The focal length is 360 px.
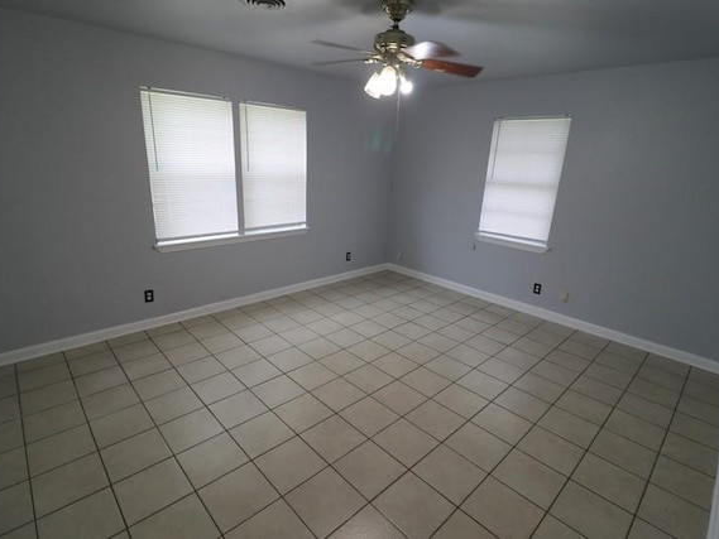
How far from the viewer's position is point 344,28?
2.46 m

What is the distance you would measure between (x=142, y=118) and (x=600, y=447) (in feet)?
13.3

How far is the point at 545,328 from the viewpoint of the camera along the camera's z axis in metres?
3.82

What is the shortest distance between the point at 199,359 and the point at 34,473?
122 cm

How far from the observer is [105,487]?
1776 millimetres

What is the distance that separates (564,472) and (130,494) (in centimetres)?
229

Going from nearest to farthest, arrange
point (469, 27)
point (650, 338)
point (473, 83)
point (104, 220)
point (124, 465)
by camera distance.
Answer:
point (124, 465), point (469, 27), point (104, 220), point (650, 338), point (473, 83)

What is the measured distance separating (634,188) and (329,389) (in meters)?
3.16

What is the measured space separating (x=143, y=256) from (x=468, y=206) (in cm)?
354

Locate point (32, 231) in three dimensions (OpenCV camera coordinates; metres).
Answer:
(-2.44, -0.28, 2.61)

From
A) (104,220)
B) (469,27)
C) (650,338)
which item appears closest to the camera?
(469,27)

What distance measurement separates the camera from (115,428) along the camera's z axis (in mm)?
2154

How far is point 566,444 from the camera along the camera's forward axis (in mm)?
2277

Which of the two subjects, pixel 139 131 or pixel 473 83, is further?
pixel 473 83

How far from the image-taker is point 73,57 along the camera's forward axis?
255cm

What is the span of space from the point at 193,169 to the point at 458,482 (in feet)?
10.5

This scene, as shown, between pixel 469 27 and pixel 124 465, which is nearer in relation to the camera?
pixel 124 465

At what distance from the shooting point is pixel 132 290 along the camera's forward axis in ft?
10.4

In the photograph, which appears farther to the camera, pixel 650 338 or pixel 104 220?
pixel 650 338

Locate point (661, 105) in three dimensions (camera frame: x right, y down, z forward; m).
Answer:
(2.47, -1.35, 3.09)

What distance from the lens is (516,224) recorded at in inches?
163

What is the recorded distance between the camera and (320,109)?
4.12 m

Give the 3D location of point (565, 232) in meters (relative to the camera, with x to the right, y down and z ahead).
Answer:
(2.07, -0.37, 3.75)
